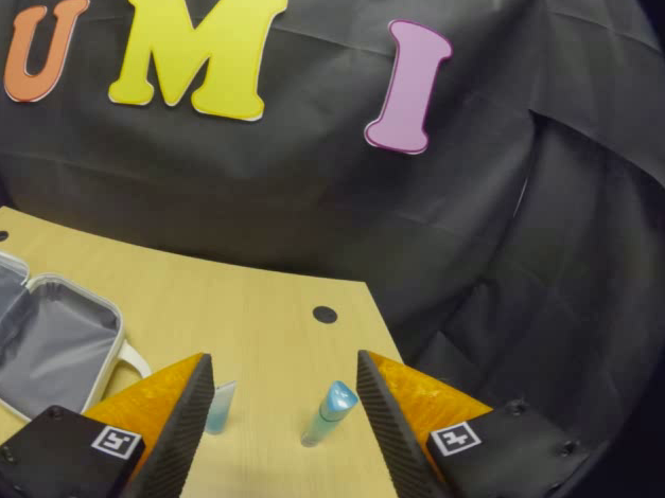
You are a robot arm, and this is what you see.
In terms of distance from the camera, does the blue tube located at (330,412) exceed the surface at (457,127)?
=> no
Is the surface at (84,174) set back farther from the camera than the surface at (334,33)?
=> yes
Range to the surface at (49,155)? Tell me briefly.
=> The surface at (49,155) sits about 57.3cm away.
